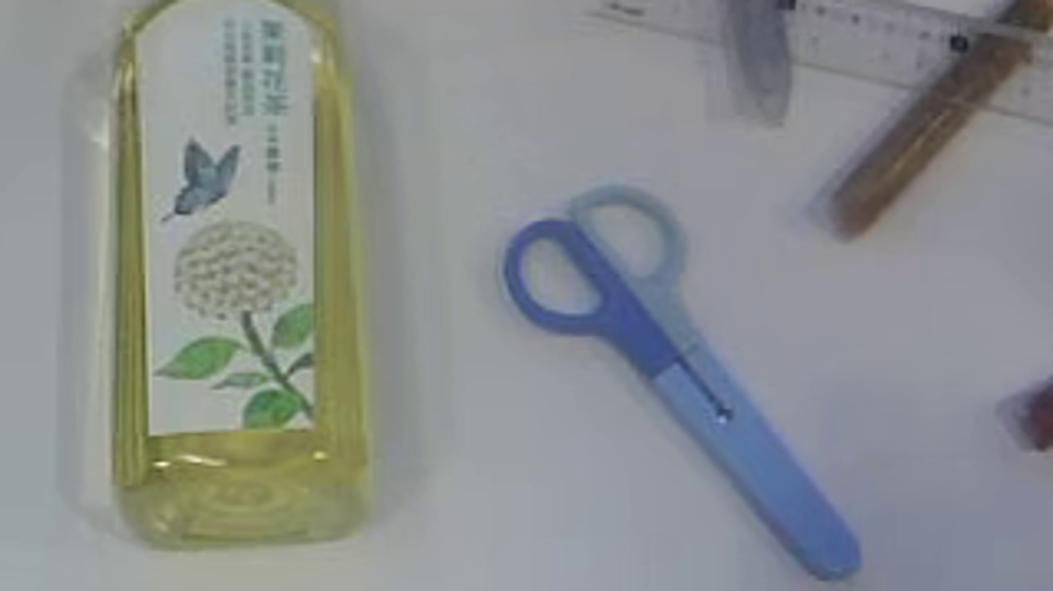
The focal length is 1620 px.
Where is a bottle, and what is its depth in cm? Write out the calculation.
Location: (239, 387)
Endpoints: (113, 174), (351, 174)
Apparent size = 351 − 113 = 238 px
Actual size ≈ 5.8 cm
Distance = focal length × actual size / apparent size = 1620 × 5.8 / 238 = 39.5 cm
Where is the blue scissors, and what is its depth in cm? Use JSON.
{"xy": [635, 315], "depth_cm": 43.7}
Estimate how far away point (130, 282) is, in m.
0.381
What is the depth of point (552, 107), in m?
0.469
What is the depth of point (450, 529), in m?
0.417
